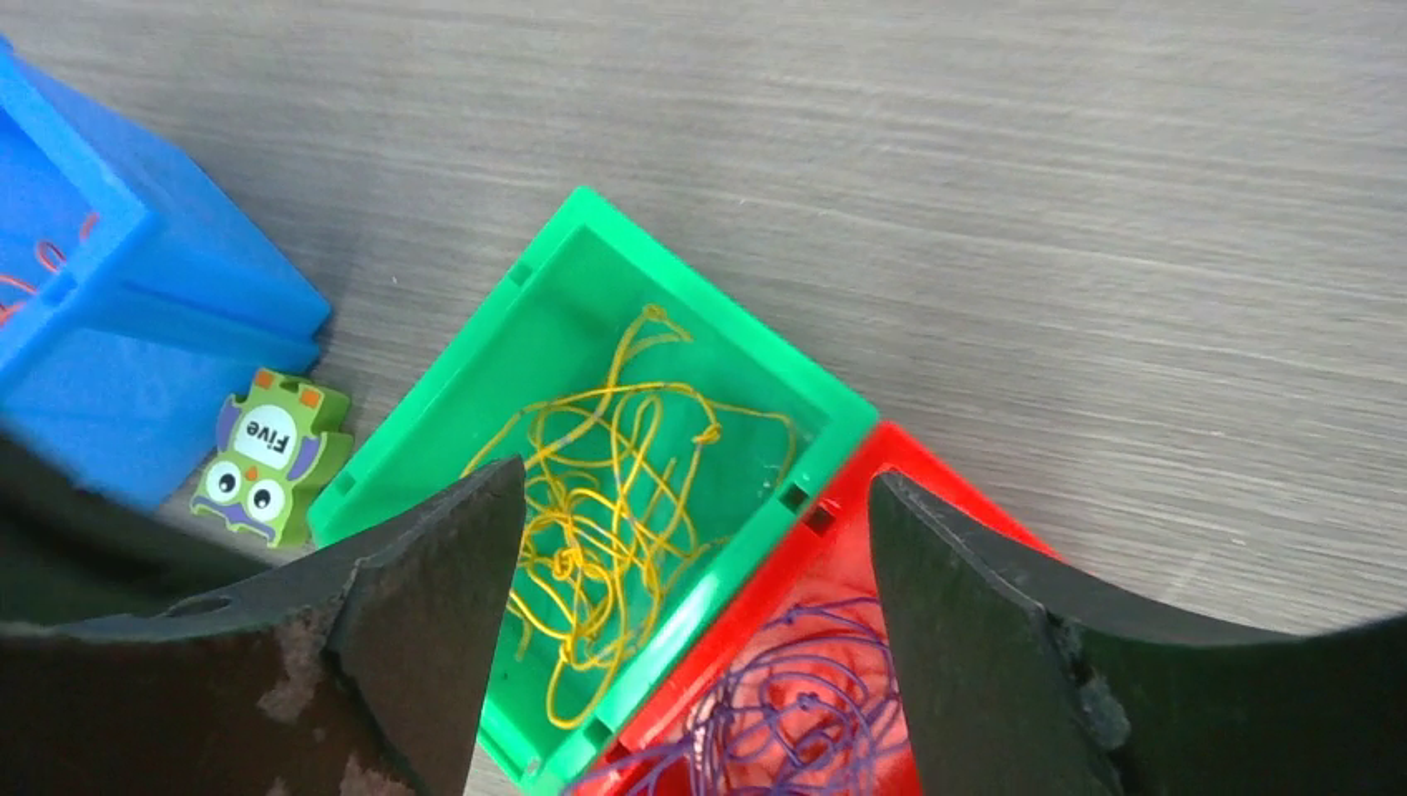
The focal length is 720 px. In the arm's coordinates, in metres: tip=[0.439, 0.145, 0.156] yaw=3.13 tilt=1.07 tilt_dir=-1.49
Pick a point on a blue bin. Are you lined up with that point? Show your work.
Blue bin: at (173, 305)
Where the gripper would land if lowered vertically: (758, 505)
Offset right in the picture ≈ -0.196 m
Offset up in the picture ≈ 0.067 m
Picture right, in the arm's axes = (cos(yaw), sin(yaw)) = (cos(3.13), sin(3.13)) = (-1.000, 0.012)
Picture up, in the arm's axes = (-sin(yaw), cos(yaw)) = (-0.012, -1.000)
Move = offset right * picture right + offset up * picture up = -0.196 * (-1.000, 0.012) + 0.067 * (-0.012, -1.000) = (0.195, -0.069) m
Target = tip + move = (0.439, 0.145) + (0.195, -0.069) = (0.634, 0.076) m
Distance to move = sqrt(0.195^2 + (-0.069)^2) = 0.207 m
Lined up (within 0.02 m)? 0.207 >= 0.02, so no
